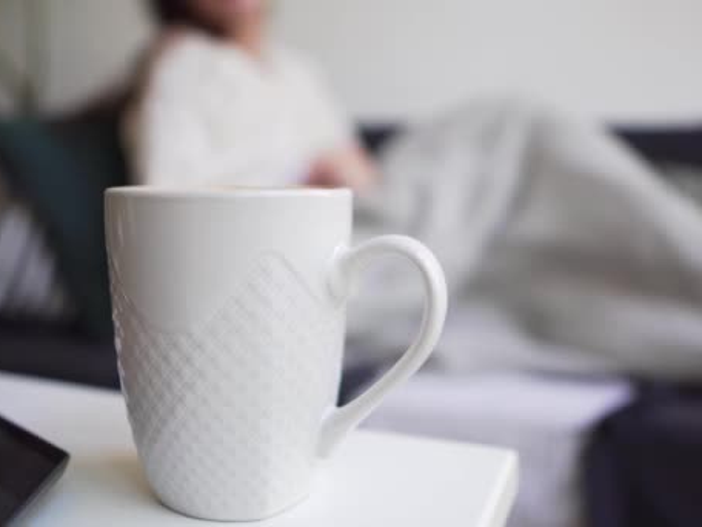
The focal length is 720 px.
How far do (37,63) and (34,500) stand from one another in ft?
6.60

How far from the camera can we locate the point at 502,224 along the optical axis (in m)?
1.03

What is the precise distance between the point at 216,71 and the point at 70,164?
0.91ft

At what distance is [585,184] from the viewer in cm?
94

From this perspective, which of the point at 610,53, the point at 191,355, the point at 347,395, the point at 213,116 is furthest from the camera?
the point at 610,53

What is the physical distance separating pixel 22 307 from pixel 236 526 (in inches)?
34.9

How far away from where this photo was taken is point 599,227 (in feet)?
3.02

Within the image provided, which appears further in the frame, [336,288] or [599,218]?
[599,218]

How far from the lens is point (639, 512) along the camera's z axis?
29.0 inches

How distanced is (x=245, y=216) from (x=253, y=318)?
1.6 inches

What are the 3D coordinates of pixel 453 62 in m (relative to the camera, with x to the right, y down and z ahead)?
(0.23, -0.46, 1.64)

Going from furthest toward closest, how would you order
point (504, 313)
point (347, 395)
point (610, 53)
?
point (610, 53)
point (504, 313)
point (347, 395)

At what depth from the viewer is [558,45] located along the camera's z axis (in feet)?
5.05

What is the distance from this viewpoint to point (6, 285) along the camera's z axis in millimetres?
1096

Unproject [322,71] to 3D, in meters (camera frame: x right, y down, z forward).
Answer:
(-0.07, -0.47, 1.78)

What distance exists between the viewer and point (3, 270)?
1.10 m

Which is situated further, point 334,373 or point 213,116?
point 213,116

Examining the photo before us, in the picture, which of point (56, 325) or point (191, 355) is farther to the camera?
point (56, 325)

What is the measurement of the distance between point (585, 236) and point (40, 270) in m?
0.78

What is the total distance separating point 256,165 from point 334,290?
907 millimetres

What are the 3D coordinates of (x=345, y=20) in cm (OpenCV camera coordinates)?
(-1, -58, 173)

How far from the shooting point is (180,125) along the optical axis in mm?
1121

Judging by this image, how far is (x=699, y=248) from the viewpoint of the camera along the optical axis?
2.80 ft
